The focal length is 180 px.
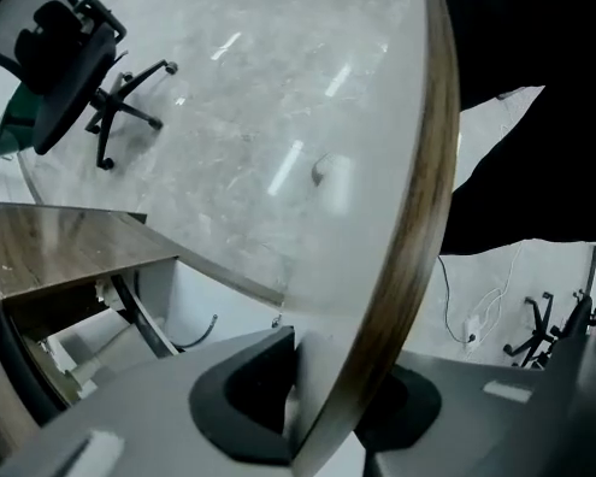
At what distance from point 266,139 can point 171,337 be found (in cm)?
83.7

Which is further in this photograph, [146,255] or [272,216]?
[272,216]

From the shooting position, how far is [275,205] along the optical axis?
0.710m

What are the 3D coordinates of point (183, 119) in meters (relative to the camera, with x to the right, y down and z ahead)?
(-0.553, -0.569, 0.711)

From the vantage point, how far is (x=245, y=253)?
2.345 feet

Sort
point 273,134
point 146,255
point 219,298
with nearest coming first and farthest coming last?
point 146,255
point 219,298
point 273,134

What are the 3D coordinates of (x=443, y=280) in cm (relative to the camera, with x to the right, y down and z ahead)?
(67.0, 19.1, 68.3)

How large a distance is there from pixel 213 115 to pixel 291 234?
0.657 metres

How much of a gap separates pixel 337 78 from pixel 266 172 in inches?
22.26

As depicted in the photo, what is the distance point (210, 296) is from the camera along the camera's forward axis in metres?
0.495

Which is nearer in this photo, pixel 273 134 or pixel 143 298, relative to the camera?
pixel 143 298

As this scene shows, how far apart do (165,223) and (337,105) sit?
0.921m

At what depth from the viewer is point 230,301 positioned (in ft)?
1.574

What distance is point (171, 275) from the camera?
50.2cm

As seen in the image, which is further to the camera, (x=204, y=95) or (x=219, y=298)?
(x=204, y=95)

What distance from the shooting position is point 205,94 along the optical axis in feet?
2.305

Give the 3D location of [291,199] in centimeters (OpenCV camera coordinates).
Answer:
(-2.4, -15.5, 70.8)

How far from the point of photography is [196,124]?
27.94 inches

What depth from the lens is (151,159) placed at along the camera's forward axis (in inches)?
28.45

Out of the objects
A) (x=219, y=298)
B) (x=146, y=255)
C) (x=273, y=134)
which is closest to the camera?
(x=146, y=255)

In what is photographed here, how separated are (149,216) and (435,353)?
60.86 inches

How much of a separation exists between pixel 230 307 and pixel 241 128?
707mm

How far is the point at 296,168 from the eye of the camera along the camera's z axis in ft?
2.306
